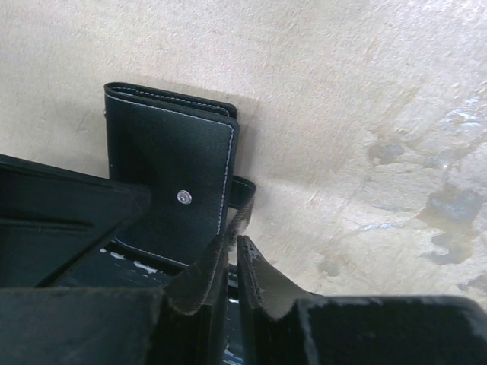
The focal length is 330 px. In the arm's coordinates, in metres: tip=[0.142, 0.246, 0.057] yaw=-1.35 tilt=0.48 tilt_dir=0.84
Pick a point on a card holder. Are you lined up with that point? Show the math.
Card holder: at (172, 131)
Going straight down, the gripper lands at: (256, 199)
Error right in the picture ≈ -0.044 m
Error up in the picture ≈ 0.040 m
Picture right, in the arm's axes = (cos(yaw), sin(yaw)) = (cos(-1.35), sin(-1.35)) = (0.219, -0.976)
Picture up, in the arm's axes = (-sin(yaw), cos(yaw)) = (0.976, 0.219)
Move = error right · picture right + error up · picture up = -0.044 · (0.219, -0.976) + 0.040 · (0.976, 0.219) = (0.029, 0.052) m
Goal = tip + move = (0.142, 0.246) + (0.029, 0.052) = (0.171, 0.298) m
Distance to move = √(0.029² + 0.052²) = 0.060 m
Lined up (within 0.02 m)? 0.060 ≥ 0.02, so no
